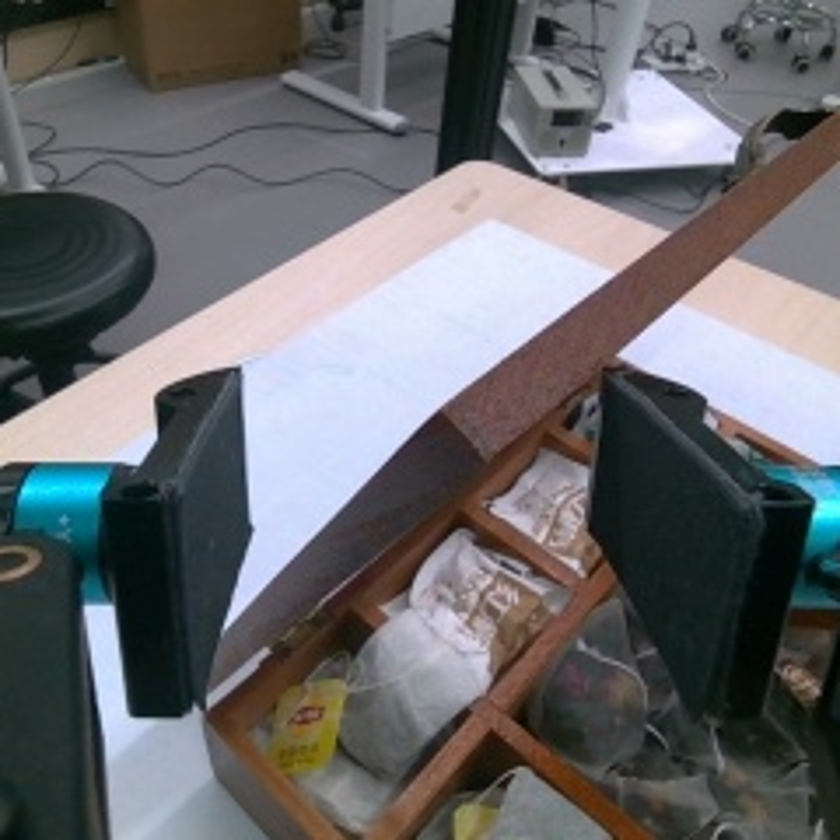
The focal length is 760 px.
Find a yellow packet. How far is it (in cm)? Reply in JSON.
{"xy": [309, 708], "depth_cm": 25.1}
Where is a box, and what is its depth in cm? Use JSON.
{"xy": [197, 43], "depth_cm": 230.1}
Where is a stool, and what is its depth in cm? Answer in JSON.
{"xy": [22, 271], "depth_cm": 89.9}
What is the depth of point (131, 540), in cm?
7.9
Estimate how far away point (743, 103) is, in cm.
237.7
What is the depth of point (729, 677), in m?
0.080
